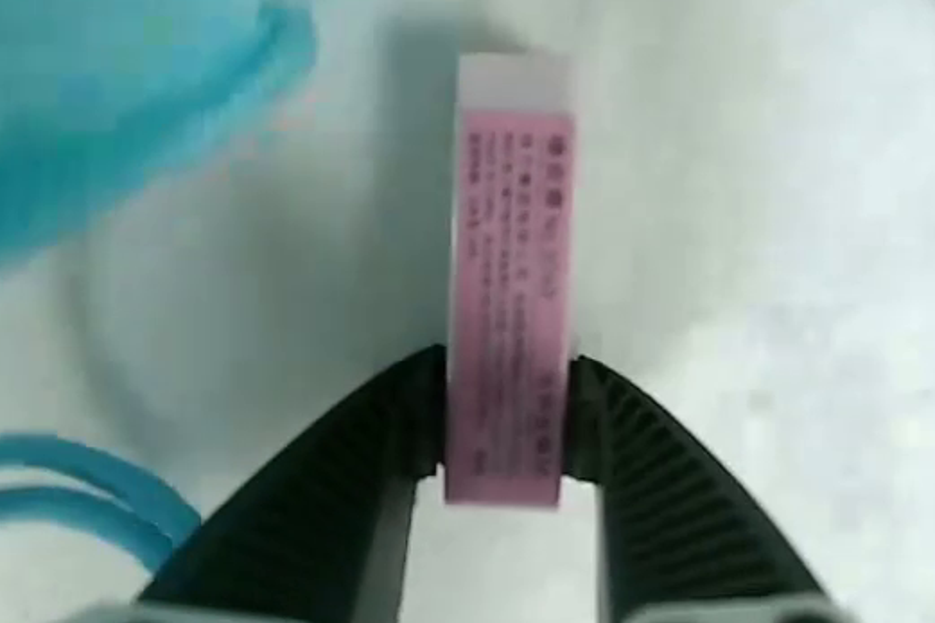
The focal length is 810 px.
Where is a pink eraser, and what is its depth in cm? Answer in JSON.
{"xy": [514, 201], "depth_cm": 11.4}
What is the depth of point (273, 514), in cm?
9.6
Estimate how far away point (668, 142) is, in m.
0.118
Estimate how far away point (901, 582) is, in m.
0.132
